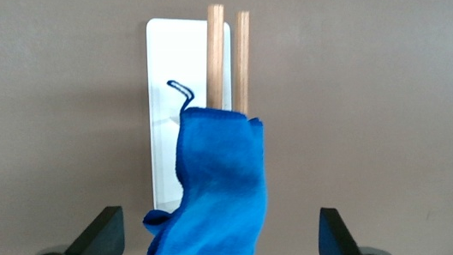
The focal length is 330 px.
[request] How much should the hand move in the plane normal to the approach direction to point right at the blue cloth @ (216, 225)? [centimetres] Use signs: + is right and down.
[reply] [-1.2, 5.3]
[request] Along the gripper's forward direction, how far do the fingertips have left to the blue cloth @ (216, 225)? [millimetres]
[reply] 116
